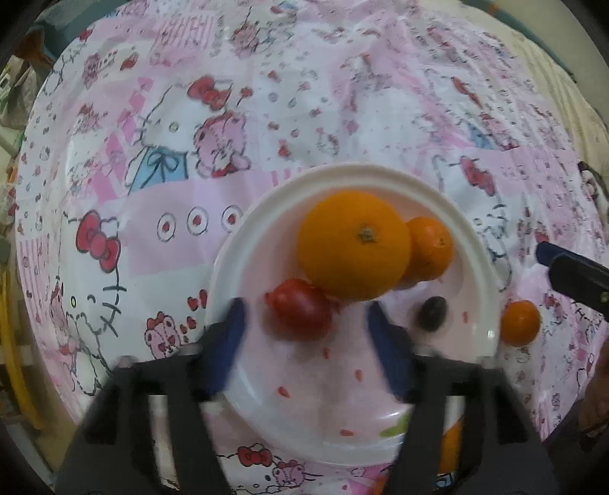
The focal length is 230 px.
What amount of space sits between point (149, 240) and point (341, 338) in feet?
0.459

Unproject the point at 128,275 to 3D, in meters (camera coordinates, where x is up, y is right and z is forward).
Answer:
(-0.020, -0.116, 0.120)

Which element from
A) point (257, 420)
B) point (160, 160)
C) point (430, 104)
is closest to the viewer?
point (257, 420)

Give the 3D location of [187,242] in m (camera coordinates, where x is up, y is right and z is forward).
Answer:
(0.001, -0.074, 0.133)

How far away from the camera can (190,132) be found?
15.4 centimetres

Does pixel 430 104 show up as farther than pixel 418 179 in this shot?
Yes

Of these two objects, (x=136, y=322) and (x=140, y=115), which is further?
(x=140, y=115)

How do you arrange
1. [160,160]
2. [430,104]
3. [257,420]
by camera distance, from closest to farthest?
1. [257,420]
2. [160,160]
3. [430,104]

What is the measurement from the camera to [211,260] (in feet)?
0.437

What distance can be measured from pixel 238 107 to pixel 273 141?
47mm

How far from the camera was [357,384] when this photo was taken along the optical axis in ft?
0.425

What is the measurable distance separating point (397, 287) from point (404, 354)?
8.5cm

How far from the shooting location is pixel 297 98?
6.64 inches

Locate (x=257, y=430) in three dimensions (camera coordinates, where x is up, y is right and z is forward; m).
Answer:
(-0.096, -0.025, 0.091)

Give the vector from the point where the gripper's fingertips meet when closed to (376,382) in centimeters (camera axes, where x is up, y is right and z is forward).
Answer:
(-5.6, 4.7, 0.0)

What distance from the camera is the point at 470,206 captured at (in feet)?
0.551

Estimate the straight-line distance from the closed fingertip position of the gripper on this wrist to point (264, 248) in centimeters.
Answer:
4.0

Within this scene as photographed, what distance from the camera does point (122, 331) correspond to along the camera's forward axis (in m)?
0.106

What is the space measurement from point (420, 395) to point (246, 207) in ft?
0.454

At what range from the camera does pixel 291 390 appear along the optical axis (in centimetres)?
11.9

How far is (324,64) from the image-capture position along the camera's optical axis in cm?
18.4

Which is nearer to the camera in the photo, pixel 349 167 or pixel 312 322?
pixel 312 322

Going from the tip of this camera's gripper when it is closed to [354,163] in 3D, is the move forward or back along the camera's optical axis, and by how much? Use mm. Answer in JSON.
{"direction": "forward", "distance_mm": 19}

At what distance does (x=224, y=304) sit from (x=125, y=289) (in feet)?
0.244

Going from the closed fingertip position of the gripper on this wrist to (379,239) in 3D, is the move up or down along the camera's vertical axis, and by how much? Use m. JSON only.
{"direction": "up", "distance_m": 0.037}

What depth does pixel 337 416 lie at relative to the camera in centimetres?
11.5

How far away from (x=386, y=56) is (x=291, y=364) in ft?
1.140
